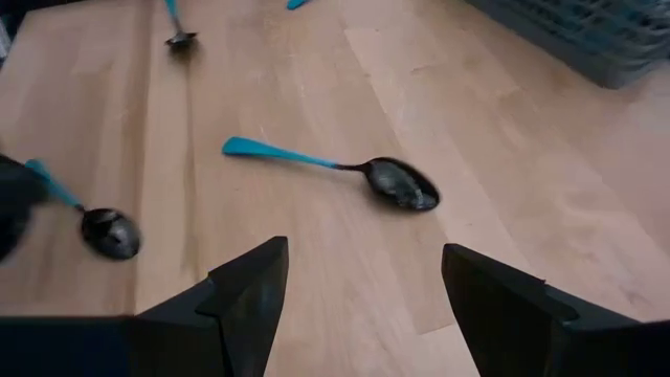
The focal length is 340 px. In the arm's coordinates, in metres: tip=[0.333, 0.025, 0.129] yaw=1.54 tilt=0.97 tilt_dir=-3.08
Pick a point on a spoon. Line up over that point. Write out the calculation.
Spoon: pixel (398, 183)
Spot straight below the gripper: (380, 336)
Error right in the picture ≈ 0.021 m
Error up in the picture ≈ 0.109 m
Picture right, in the arm's axes = (cos(yaw), sin(yaw)) = (cos(1.54), sin(1.54)) = (0.031, 1.000)
Picture up, in the arm's axes = (-sin(yaw), cos(yaw)) = (-1.000, 0.031)
Move = error right × picture right + error up × picture up = 0.021 × (0.031, 1.000) + 0.109 × (-1.000, 0.031) = (-0.108, 0.024) m
Goal = tip + move = (0.333, 0.025) + (-0.108, 0.024) = (0.225, 0.049) m
Length of the move = √((-0.108)² + 0.024²) = 0.111 m
Already lined up (within 0.02 m)? 0.111 ≥ 0.02, so no
